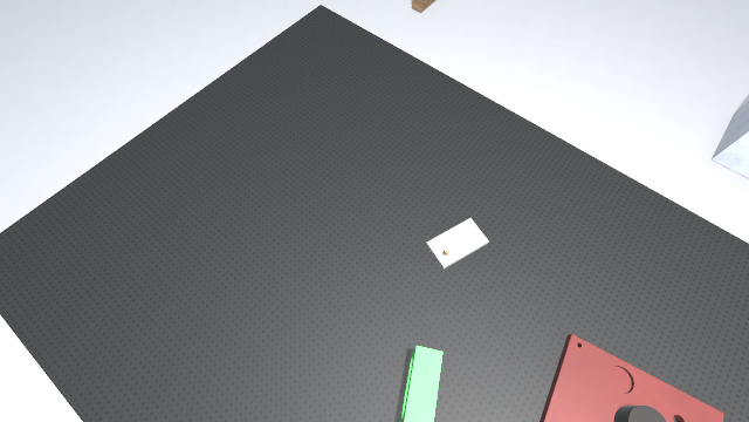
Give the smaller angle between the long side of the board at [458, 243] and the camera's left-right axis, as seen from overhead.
Approximately 30 degrees.
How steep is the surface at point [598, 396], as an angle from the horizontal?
Approximately 0 degrees.
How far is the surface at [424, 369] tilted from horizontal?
Approximately 0 degrees.
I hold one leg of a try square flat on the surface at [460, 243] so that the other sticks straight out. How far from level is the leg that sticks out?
Approximately 90 degrees.
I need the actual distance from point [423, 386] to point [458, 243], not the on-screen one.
Approximately 21.5 centimetres.
